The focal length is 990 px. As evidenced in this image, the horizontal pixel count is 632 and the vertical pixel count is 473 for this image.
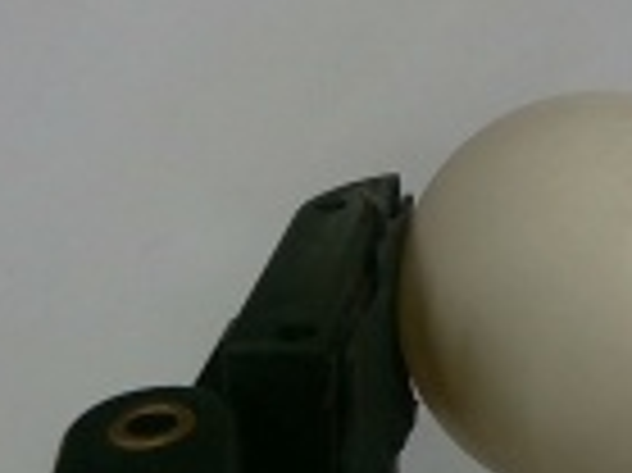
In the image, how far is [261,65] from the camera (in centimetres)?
27.6

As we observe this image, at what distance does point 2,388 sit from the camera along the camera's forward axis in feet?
0.809

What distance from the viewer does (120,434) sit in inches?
3.00

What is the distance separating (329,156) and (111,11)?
81 millimetres

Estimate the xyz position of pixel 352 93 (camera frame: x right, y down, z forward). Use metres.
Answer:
(0.011, -0.038, 0.268)

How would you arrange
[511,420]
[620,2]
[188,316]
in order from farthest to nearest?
1. [620,2]
2. [188,316]
3. [511,420]

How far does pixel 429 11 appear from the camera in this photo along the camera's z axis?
276 millimetres

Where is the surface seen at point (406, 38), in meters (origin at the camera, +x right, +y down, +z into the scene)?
(0.026, -0.055, 0.273)

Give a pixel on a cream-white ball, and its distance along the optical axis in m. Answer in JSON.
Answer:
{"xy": [602, 293], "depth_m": 0.070}

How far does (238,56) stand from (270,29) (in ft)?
0.040

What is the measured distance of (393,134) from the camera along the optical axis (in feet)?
0.853

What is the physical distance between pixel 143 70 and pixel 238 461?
0.222 metres

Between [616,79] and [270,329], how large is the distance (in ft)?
0.655

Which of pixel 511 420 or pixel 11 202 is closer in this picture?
pixel 511 420

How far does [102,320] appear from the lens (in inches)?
9.85

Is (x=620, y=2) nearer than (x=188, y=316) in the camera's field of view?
No

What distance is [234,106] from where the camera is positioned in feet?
0.892

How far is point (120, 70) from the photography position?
0.930ft
